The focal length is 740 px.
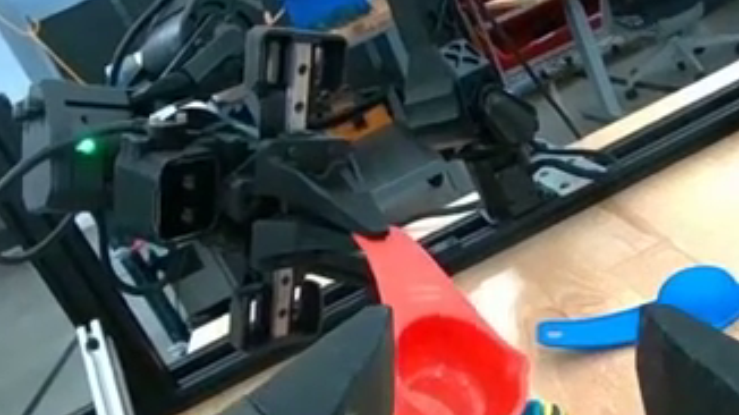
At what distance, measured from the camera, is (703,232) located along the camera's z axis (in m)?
0.51

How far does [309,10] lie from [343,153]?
8.380ft

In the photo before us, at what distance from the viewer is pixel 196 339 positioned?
2.526 ft

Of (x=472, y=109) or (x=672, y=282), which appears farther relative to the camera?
(x=472, y=109)

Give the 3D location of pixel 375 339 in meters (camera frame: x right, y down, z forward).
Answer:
(0.001, 0.016, 0.091)

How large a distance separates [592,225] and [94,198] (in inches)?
15.26

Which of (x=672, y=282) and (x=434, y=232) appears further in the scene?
(x=434, y=232)

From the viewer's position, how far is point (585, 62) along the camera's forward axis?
3.40m

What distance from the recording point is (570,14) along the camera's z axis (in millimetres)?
3356

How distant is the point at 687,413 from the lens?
0.276 feet

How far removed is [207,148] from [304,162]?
2.08 inches

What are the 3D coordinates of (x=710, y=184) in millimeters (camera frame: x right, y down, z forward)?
(276, -18, 568)

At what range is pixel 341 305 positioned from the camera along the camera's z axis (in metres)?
0.64

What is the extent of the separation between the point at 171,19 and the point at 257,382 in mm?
311

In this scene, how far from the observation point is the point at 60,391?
10.880 feet

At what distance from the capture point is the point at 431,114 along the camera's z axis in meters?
0.62

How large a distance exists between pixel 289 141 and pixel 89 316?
1.023 feet

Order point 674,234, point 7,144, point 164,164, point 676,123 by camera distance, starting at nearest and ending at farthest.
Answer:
point 164,164 < point 674,234 < point 7,144 < point 676,123

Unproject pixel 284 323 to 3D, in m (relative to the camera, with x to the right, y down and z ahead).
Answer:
(-0.048, 0.067, 0.433)

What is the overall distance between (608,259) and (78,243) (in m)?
0.41

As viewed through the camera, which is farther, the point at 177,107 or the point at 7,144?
the point at 7,144

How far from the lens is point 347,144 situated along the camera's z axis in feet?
1.32

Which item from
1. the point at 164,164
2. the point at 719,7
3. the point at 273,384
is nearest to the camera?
the point at 273,384
